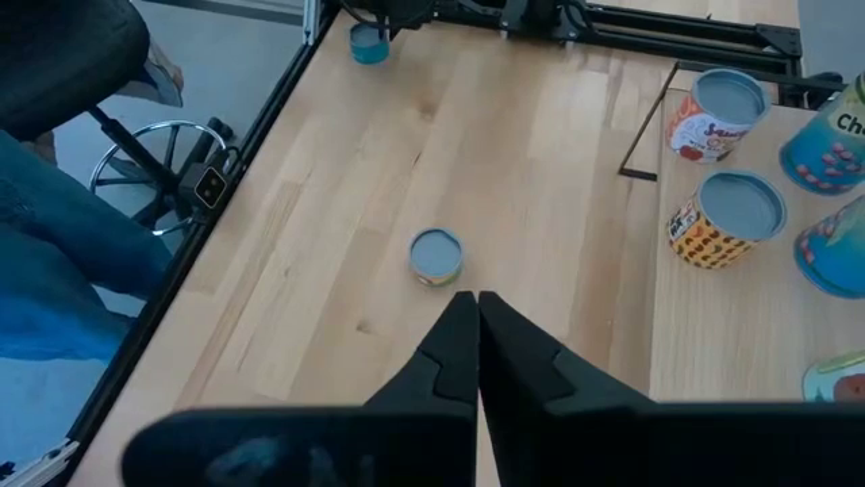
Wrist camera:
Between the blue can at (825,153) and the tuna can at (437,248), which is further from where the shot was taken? the tuna can
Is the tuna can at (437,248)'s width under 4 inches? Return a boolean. true
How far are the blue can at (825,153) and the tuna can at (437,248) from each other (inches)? 14.8 inches
